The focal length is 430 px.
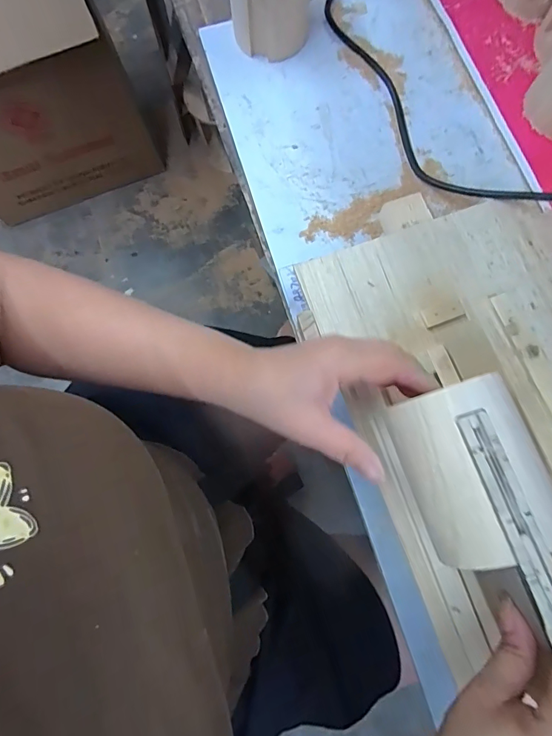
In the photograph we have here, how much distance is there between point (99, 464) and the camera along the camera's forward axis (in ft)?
0.703

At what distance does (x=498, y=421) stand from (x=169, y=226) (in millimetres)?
1068

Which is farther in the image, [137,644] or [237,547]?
[237,547]

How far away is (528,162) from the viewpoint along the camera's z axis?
16.54 inches

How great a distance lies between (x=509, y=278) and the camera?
35.9 centimetres

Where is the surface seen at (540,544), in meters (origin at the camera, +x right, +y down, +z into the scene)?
(0.142, 0.093, 0.242)

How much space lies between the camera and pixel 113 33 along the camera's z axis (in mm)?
1258

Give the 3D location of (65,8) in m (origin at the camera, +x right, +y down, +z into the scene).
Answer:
(-0.344, -0.589, 0.652)

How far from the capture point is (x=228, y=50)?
1.469 ft

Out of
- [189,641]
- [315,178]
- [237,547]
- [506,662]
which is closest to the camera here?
[189,641]

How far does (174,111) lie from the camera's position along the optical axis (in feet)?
3.766

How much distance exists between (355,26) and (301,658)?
2.129 feet

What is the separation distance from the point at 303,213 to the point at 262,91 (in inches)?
5.89

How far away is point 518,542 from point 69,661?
0.722 feet

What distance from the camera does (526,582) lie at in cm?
24.1

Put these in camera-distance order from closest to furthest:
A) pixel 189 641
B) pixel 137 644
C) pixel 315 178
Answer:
pixel 137 644 < pixel 189 641 < pixel 315 178

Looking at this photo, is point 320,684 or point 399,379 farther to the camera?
point 320,684

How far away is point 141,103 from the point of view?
46.72 inches

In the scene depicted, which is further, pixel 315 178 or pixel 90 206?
pixel 90 206

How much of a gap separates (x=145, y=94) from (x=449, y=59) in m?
1.023

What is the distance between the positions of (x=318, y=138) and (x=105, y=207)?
0.938 meters

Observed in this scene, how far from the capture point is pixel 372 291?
364 millimetres

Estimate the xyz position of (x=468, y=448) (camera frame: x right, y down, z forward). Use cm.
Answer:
(10.9, 4.4, 25.1)
